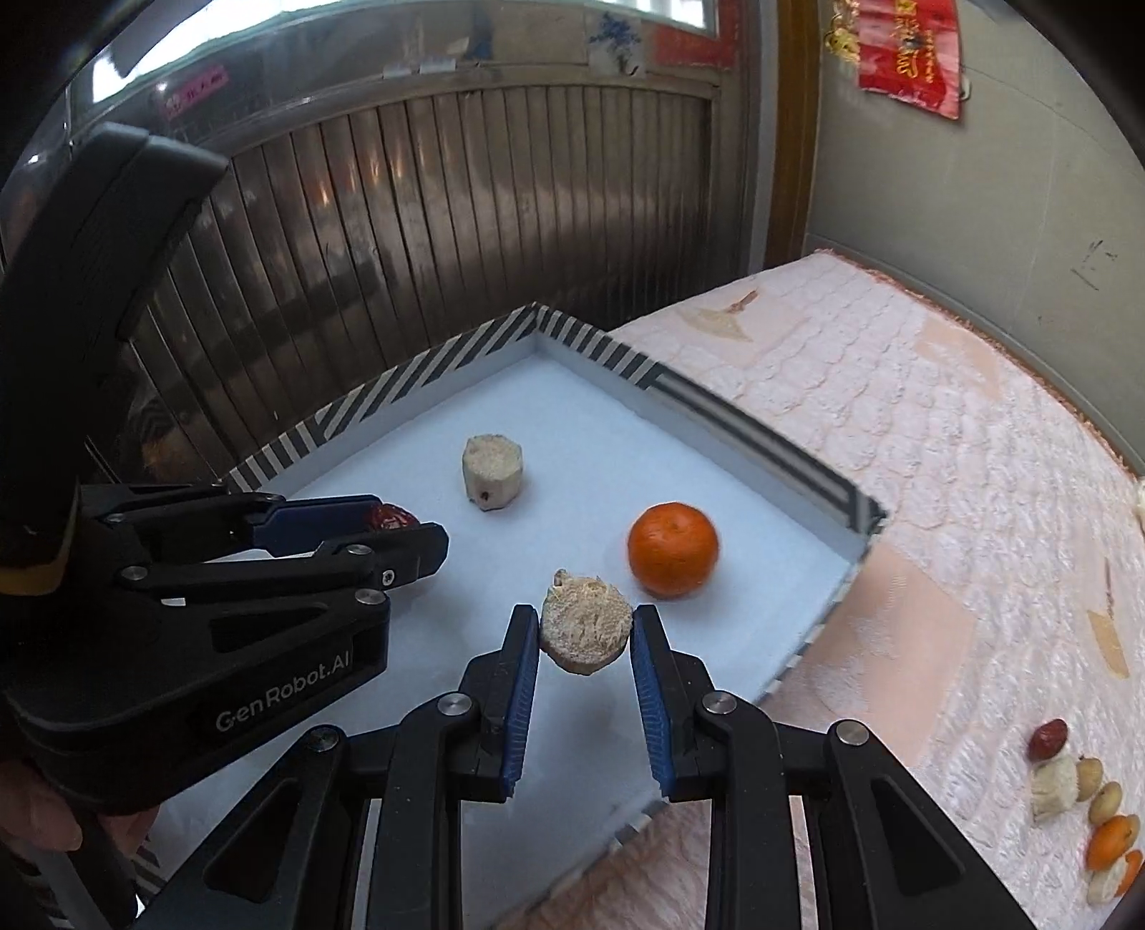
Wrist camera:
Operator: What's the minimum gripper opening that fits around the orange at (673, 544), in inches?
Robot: 1.3 in
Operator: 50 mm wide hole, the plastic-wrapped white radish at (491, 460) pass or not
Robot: yes
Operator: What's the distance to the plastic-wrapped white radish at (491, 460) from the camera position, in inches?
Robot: 7.3 in
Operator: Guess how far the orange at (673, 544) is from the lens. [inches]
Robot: 5.8 in
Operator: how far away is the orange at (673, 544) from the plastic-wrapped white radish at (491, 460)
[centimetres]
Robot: 8.6 cm
